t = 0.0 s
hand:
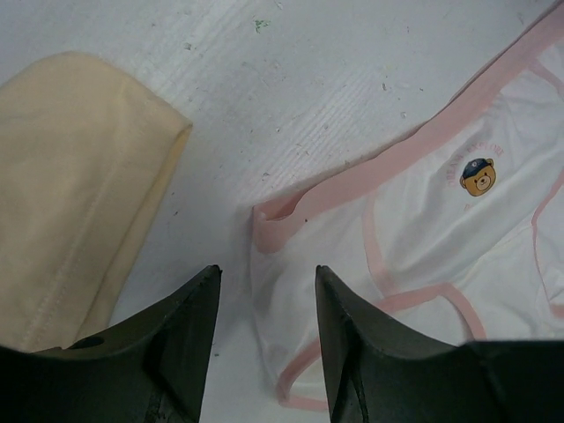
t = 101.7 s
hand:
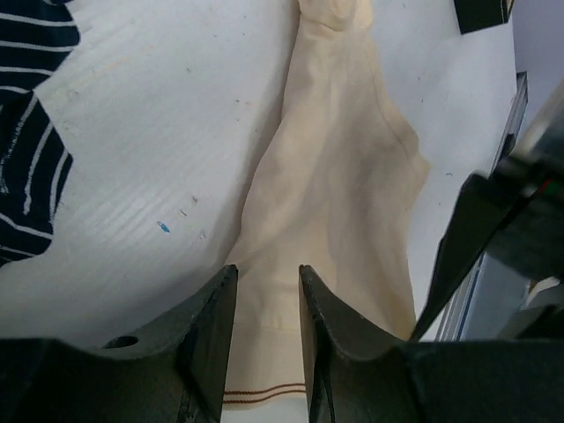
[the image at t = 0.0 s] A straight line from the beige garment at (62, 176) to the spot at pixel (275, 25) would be 10.9 cm long.
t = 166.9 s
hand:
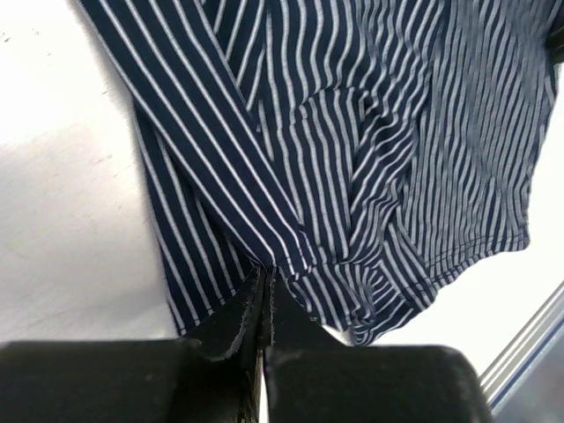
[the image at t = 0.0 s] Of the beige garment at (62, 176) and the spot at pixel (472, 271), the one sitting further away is the spot at pixel (472, 271).
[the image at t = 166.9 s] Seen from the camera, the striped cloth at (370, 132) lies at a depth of 16.8 cm.
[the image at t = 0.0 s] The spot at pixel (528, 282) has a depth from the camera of 24.6 cm.
